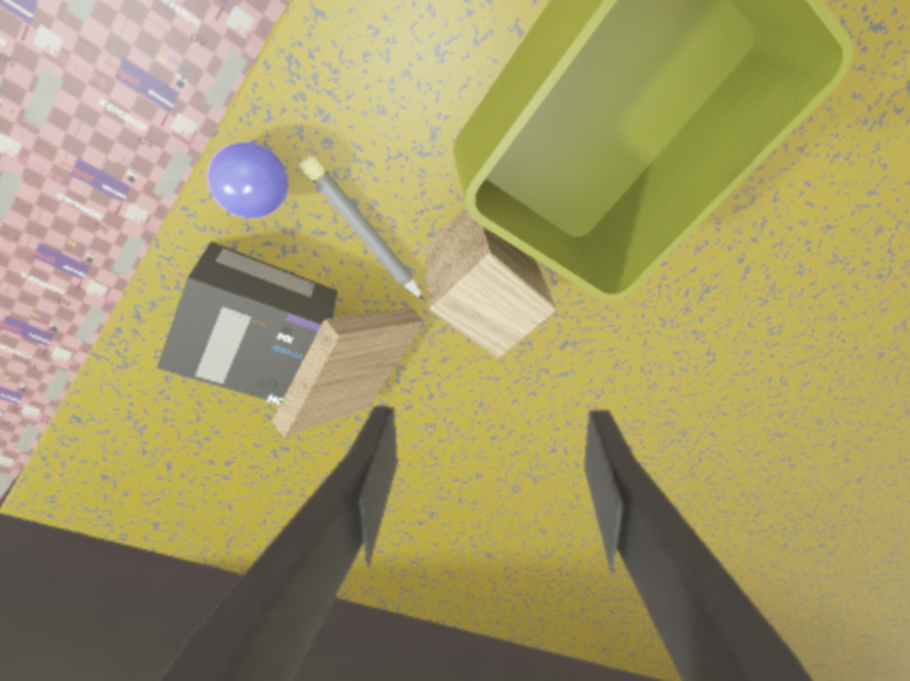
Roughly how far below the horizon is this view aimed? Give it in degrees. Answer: 52°
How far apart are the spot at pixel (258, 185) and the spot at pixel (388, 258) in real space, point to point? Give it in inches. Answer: 3.5 inches
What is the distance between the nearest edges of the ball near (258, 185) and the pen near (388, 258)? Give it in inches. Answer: 0.3 inches
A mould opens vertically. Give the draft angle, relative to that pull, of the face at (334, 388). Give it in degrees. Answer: 49°
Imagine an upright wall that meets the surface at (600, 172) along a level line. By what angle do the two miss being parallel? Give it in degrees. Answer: 90°
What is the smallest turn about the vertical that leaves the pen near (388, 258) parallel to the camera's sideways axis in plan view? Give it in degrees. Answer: 58°
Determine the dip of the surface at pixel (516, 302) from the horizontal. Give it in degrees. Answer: 0°
